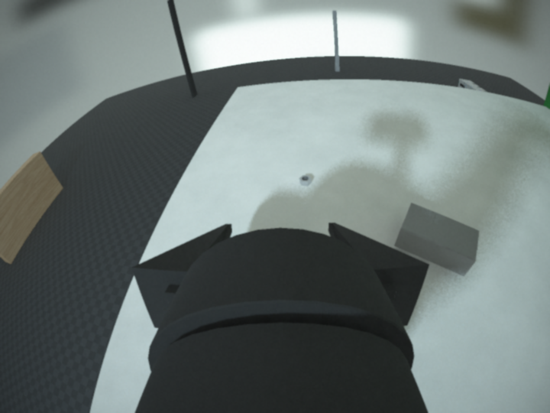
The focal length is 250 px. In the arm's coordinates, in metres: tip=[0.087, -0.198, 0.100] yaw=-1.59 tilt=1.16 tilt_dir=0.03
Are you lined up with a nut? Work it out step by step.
Nut: at (305, 180)
Spot straight below the gripper: (282, 242)
Offset right in the image ≈ 0.022 m
Offset up in the image ≈ 0.062 m
Image right, in the arm's axes = (cos(yaw), sin(yaw)) = (cos(-1.59), sin(-1.59)) = (-0.019, -1.000)
Image up, in the arm's axes = (-sin(yaw), cos(yaw)) = (1.000, -0.019)
Move = offset right × image right + offset up × image up = 0.022 × (-0.019, -1.000) + 0.062 × (1.000, -0.019) = (0.062, -0.023) m
New position = tip + move = (0.087, -0.198) + (0.062, -0.023) = (0.149, -0.221) m
Length of the move = √(0.062² + (-0.023)²) = 0.066 m
Lined up (within 0.02 m)? 0.066 ≥ 0.02, so no
